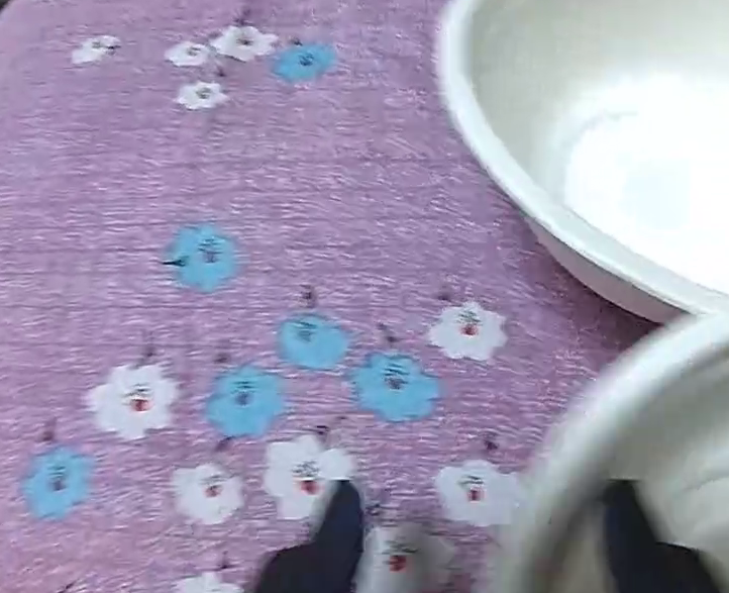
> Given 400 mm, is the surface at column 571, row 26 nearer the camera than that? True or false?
true
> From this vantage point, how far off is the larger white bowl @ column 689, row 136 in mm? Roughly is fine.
Its depth is about 184 mm.
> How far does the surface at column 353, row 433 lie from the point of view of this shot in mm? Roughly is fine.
It's 159 mm away.
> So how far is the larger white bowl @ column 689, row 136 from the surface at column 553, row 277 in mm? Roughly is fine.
~73 mm
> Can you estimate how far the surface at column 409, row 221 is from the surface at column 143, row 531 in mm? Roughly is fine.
Best guess: 118 mm.
